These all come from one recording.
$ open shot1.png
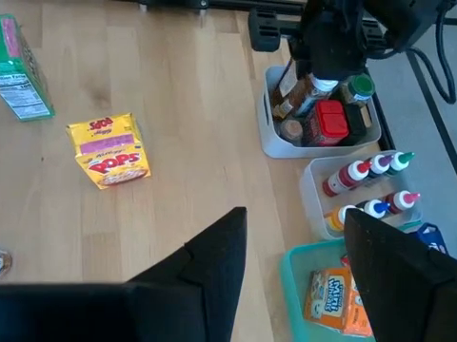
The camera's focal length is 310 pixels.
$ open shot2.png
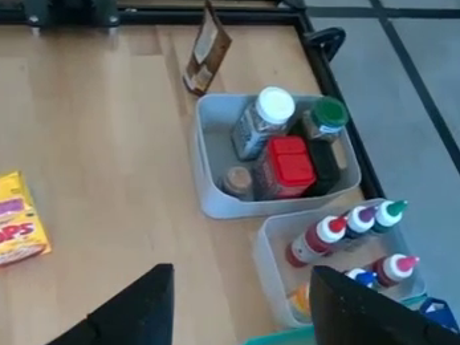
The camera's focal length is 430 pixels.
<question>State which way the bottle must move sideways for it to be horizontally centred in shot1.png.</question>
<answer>left</answer>
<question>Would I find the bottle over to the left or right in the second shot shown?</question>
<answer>right</answer>
